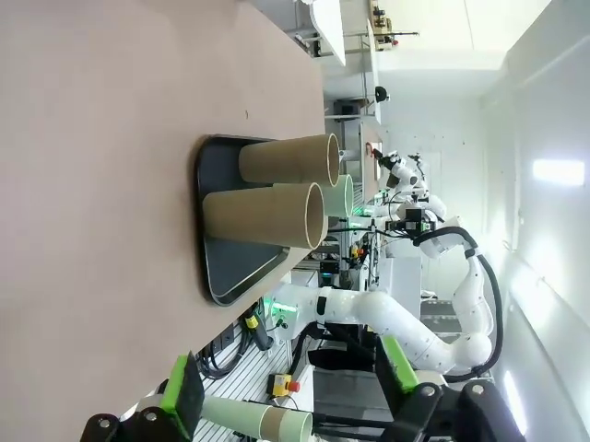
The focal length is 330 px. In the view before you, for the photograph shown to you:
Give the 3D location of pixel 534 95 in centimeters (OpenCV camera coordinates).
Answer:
(300.9, -163.0, 309.5)

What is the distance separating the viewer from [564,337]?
98.24 inches

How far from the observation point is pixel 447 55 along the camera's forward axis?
3.755m

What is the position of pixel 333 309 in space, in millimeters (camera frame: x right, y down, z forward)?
(127, 234, 933)

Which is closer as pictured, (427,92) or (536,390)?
(536,390)

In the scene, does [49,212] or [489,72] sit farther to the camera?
[489,72]

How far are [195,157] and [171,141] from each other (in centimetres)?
5.4

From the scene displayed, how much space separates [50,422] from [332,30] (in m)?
1.602

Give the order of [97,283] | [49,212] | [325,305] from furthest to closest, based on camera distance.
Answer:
[325,305] > [97,283] > [49,212]

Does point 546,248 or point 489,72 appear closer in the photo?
point 546,248

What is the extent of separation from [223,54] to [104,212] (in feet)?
1.102

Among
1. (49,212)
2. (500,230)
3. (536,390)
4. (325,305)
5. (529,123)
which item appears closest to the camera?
(49,212)

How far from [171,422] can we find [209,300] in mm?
406

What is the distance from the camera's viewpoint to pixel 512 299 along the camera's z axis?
12.349 ft

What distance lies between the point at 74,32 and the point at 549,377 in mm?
4301

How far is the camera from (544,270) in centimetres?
306.8

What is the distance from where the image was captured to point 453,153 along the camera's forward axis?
445.7 centimetres

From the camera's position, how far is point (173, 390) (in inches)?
3.82

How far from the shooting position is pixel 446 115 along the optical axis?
436.4 cm

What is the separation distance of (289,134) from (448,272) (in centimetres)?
447.8

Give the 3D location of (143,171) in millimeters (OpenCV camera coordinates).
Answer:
(-159, -62, 340)

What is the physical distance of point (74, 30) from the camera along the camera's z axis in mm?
223

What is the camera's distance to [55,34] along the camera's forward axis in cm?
20.4
